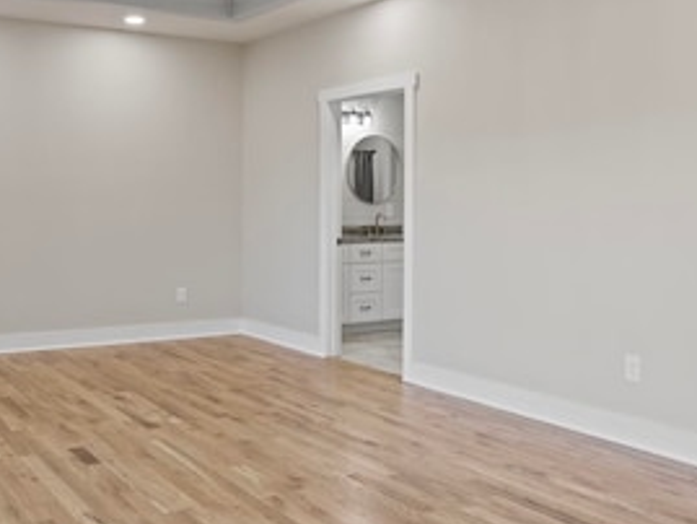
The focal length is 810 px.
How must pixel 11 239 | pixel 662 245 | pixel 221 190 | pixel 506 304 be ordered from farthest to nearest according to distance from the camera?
pixel 221 190
pixel 11 239
pixel 506 304
pixel 662 245

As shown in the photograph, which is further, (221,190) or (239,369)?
(221,190)

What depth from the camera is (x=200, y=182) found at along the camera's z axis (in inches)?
273

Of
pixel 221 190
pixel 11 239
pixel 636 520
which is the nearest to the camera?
pixel 636 520

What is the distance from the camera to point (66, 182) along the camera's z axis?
6.21m

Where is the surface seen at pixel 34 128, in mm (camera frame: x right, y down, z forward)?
(-2468, -1049, 6028)

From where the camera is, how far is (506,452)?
413 centimetres

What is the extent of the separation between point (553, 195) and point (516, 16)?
1.05 meters

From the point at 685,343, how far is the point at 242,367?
292 centimetres

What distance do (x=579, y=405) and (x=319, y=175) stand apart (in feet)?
8.65

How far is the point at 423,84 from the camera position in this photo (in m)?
5.38

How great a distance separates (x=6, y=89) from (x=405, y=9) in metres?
3.06

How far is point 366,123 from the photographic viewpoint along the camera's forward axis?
296 inches

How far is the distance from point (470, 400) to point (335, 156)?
2.13 meters

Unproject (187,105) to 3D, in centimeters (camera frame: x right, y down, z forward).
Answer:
(-140, -136, 680)

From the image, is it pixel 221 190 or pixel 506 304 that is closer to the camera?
pixel 506 304

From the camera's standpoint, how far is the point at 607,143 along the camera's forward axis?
173 inches

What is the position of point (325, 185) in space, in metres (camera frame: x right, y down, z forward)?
(-0.20, -0.60, 6.27)

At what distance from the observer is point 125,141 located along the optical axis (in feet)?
21.3

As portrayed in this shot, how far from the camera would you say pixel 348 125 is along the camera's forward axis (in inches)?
289

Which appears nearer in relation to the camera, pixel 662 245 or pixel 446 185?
pixel 662 245

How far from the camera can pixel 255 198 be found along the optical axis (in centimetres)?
706

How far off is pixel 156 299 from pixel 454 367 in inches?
107
